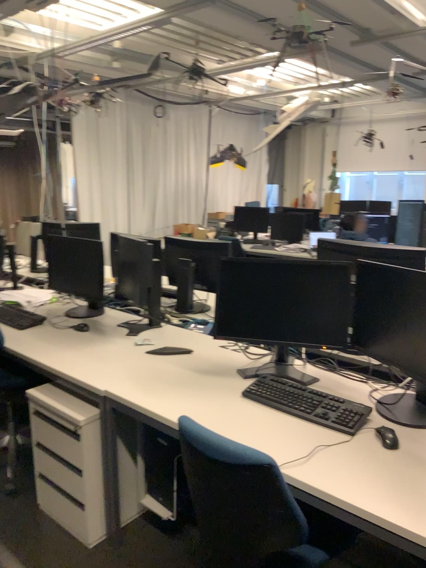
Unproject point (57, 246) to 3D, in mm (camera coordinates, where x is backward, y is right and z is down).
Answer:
(-3066, -998, -203)

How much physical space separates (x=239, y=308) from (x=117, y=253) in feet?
3.41

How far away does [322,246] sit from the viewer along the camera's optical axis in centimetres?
266

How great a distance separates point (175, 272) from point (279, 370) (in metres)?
1.20

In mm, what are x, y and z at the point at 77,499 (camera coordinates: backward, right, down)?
(-2070, -587, 967)

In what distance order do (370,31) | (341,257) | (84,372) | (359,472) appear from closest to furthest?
(359,472) < (84,372) < (341,257) < (370,31)

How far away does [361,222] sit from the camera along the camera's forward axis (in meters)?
4.88

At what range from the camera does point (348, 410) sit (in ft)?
5.40

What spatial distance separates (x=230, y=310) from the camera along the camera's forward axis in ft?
6.68

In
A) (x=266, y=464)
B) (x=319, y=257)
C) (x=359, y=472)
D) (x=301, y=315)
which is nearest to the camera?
(x=266, y=464)

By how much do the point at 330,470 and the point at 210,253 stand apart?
5.34 ft

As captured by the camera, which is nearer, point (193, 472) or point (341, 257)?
point (193, 472)

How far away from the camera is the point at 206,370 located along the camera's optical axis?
6.88 ft

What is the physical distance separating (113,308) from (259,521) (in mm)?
1990

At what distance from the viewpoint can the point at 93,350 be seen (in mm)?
2342

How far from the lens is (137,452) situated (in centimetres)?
210

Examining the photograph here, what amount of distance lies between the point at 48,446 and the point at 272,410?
1.09 m

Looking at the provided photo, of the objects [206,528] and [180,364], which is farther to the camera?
[180,364]

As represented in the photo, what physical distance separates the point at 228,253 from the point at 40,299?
165cm

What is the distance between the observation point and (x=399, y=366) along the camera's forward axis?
1.66m

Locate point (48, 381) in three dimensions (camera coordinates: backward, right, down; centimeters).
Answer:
(-237, -81, 52)

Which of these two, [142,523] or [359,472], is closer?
[359,472]

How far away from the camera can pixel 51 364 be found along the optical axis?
2.18 meters
